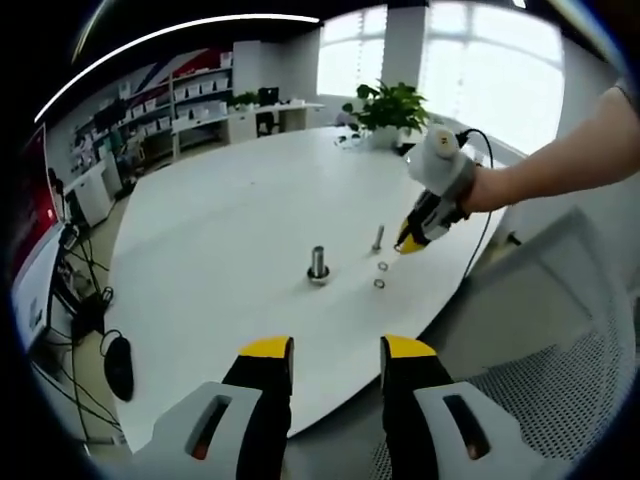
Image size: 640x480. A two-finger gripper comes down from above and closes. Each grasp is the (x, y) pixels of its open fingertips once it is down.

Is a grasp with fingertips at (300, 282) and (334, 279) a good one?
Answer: No

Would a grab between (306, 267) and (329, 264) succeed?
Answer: Yes

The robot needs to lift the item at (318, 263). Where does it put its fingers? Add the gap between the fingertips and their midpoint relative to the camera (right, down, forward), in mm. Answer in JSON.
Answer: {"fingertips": [[306, 264], [329, 264]], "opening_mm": 37, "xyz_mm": [-24, 32, 324]}

